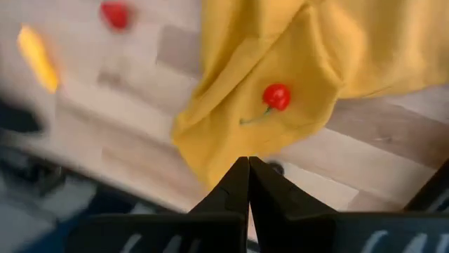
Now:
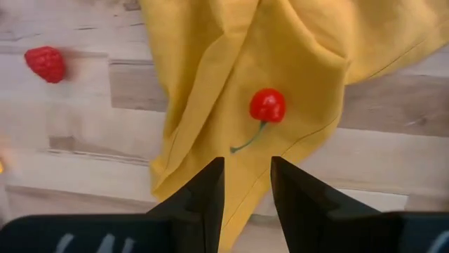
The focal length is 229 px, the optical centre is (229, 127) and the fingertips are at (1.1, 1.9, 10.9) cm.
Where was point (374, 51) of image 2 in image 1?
[368, 80]
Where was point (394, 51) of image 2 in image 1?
[382, 84]
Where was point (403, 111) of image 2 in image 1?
[377, 129]
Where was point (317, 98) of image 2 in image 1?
[314, 101]
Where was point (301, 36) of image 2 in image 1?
[316, 53]
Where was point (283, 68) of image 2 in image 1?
[296, 72]
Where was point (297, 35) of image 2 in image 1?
[314, 51]
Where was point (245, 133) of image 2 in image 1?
[254, 112]
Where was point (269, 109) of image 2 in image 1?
[277, 100]
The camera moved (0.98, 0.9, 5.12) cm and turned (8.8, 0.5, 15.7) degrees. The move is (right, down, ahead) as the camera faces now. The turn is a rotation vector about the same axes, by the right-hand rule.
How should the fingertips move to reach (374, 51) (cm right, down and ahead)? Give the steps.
In image 1: (368, 80)
Lens distortion: small
Corrected for the turn = (368, 80) rotated by (-8.8, -0.5, -15.7) degrees = (349, 81)
Parallax in y = 81 - 51 = 30 px
Pixels from centre = 81 - 127 = -46 px
Depth = (focal length · move down - pixels from centre · move ahead) / parallax = (229 · 0.9 - (-46) · 5.12) / 30 = (206.1 - (-235.52)) / 30 = 441.62 / 30 = 14.7 cm
Right of the camera ≈ 9.5 cm
Down from the camera ≈ -4.9 cm
Offset = (right, down, depth) - fingertips = (9.5, -4.9, 14.7) - (1.1, 1.9, 10.9) = (8.4, -6.8, 3.8) cm
Between the fingers? no
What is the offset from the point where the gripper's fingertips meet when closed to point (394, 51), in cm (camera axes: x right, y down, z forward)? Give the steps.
In image 1: (382, 84)
Lens distortion: small
Corrected for the turn = (382, 84) rotated by (-8.8, -0.5, -15.7) degrees = (363, 81)
Parallax in x = 363 - 394 = -31 px
Pixels from centre = 363 - 229 = 134 px
Depth = (focal length · move right - pixels from centre · move ahead) / parallax = (229 · 0.98 - 134 · 5.12) / (-31) = (224.42 - 686.08) / (-31) = -461.66 / (-31) = 14.9 cm
Right of the camera ≈ 10.9 cm
Down from the camera ≈ -5.0 cm
Offset = (right, down, depth) - fingertips = (10.9, -5.0, 14.9) - (1.1, 1.9, 10.9) = (9.8, -6.9, 4.0) cm
Between the fingers? no
